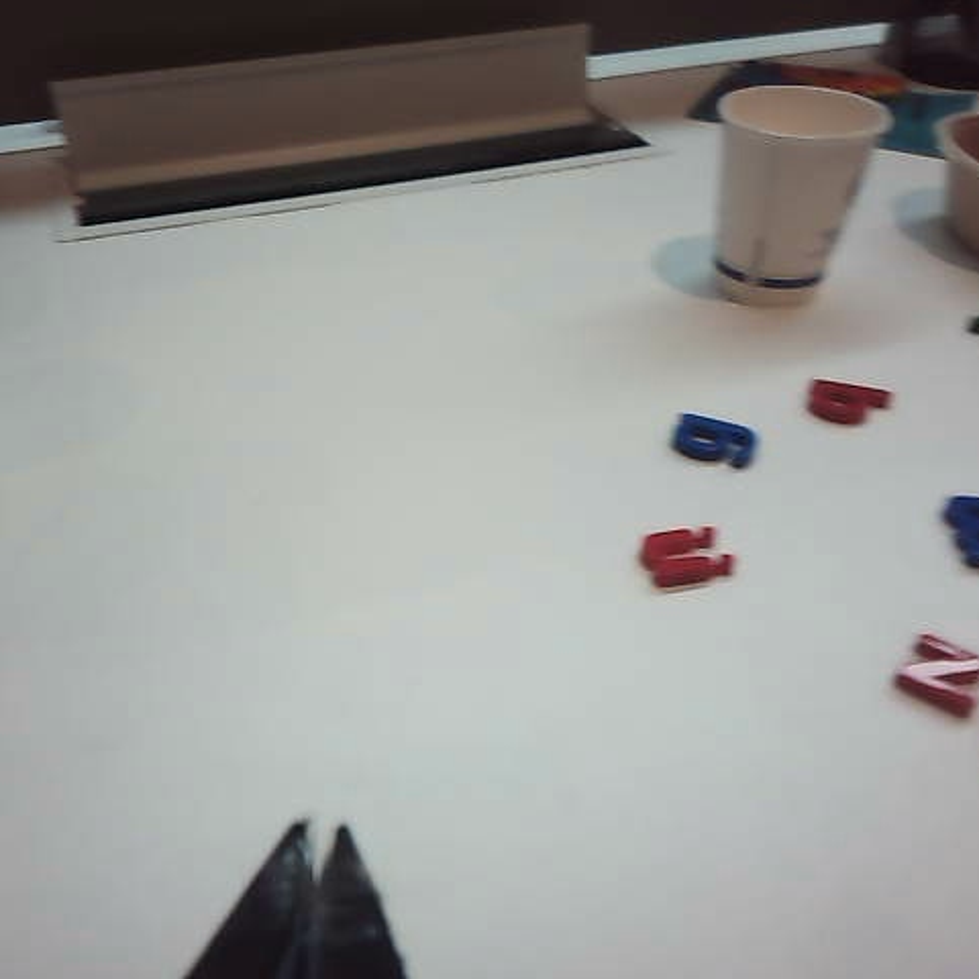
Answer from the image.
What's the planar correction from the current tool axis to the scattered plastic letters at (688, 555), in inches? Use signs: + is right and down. 4.1, 3.8
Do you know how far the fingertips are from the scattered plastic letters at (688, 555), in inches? 9.9
